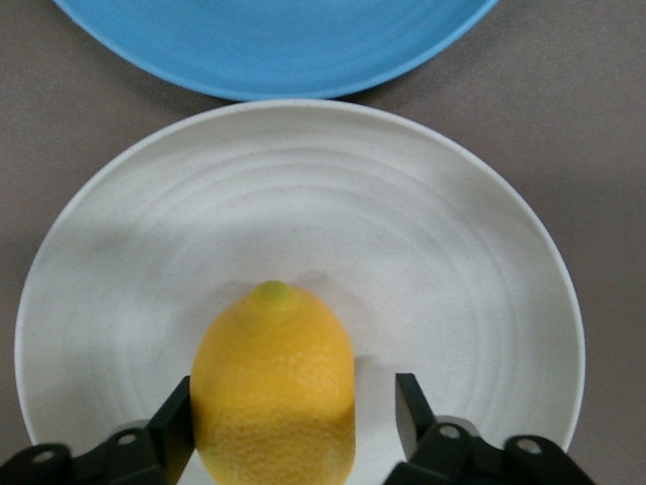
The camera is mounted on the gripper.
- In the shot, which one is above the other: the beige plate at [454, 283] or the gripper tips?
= The beige plate at [454, 283]
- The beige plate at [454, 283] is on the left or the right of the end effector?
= right
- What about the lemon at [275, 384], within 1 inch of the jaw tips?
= No
